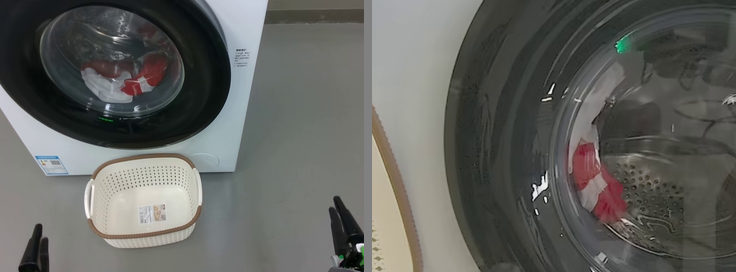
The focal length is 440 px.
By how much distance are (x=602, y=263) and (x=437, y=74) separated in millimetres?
259

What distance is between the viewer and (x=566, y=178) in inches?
18.85

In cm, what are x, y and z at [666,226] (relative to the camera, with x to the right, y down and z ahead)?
(12.8, 10.5, 48.7)

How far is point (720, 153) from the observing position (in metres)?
0.456

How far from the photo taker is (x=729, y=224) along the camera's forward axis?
0.456m

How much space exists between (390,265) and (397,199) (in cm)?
7.9

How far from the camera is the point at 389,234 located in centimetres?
51.4

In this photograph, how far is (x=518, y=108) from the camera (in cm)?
41.2

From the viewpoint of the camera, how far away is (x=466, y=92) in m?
0.410

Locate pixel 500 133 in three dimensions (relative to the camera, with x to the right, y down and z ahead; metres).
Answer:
(-0.051, -0.001, 0.418)

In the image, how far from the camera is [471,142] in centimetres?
42.2

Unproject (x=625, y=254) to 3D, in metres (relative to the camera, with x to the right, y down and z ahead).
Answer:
(0.077, 0.132, 0.472)

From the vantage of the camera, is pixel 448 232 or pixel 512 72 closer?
pixel 512 72

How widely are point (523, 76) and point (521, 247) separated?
0.555 feet

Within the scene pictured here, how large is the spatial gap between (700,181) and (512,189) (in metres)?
0.205

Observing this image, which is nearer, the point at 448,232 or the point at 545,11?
the point at 545,11

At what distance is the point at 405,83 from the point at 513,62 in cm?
13.5

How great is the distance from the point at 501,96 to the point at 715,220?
264 millimetres

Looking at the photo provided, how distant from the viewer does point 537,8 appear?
37.8 centimetres

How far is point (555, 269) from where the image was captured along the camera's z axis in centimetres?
44.1

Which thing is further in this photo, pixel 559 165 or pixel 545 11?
pixel 559 165
